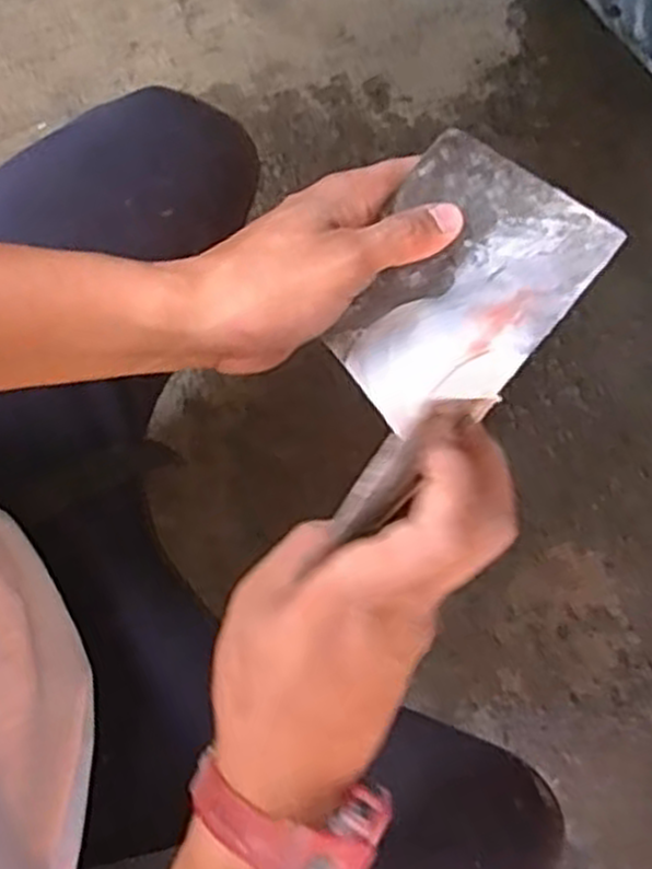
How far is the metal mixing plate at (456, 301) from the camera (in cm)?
41.1
